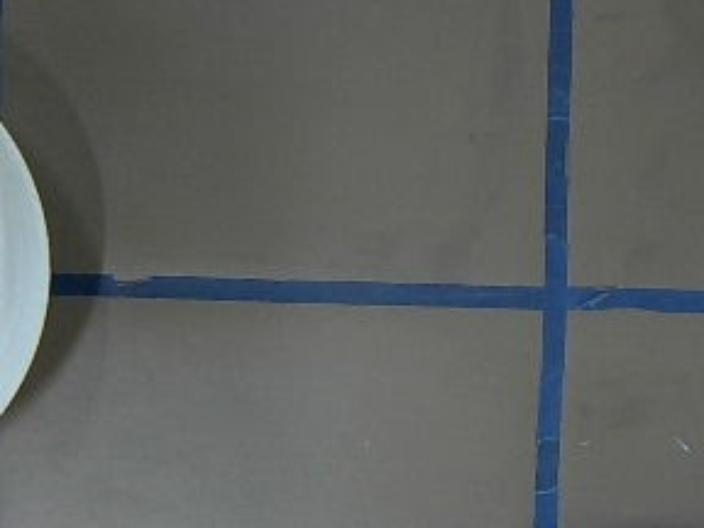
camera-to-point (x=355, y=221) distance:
0.494 m
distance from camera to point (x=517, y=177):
0.484 m
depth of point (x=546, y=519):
0.494 m
